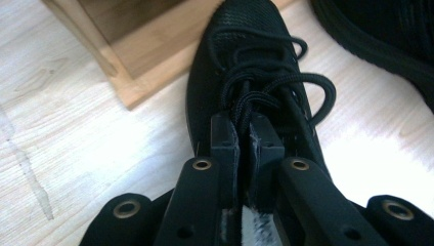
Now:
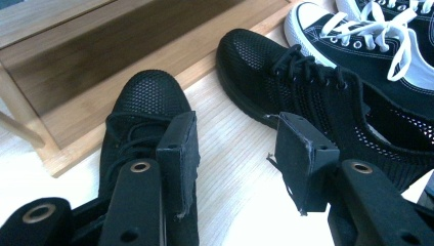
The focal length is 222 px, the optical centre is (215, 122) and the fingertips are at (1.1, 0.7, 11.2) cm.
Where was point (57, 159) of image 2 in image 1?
[131, 89]
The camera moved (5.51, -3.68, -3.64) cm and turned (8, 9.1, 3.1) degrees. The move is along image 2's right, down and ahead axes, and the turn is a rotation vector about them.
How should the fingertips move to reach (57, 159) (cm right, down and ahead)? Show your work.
In image 1: (131, 89)
Lens distortion: small
Without the rotation = (131, 89) rotated by (-8, -9.1, -3.1) degrees = (88, 125)
Parallax in y = 125 - 159 = -34 px
Pixels from centre = 125 - 122 = 3 px
Depth = (focal length * move down - pixels from centre * move ahead) / parallax = (222 * (-3.68) - 3 * (-3.64)) / (-34) = (-816.96 - (-10.92)) / (-34) = -806.04 / (-34) = 23.7 cm
Right of the camera = (x - centre x) * depth / focal length = (57 - 215) * 23.7 / 222 = -16.9 cm
Down from the camera = (y - centre y) * depth / focal length = (159 - 122) * 23.7 / 222 = 3.9 cm
From the fingertips = (right, down, depth) - fingertips = (-16.9, 3.9, 23.7) - (1.1, 0.7, 11.2) = (-18.0, 3.2, 12.5) cm
Would the fingertips close on that exact spot? no
